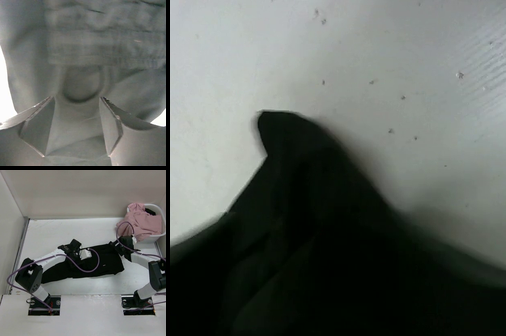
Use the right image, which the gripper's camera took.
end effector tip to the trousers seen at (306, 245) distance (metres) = 0.051
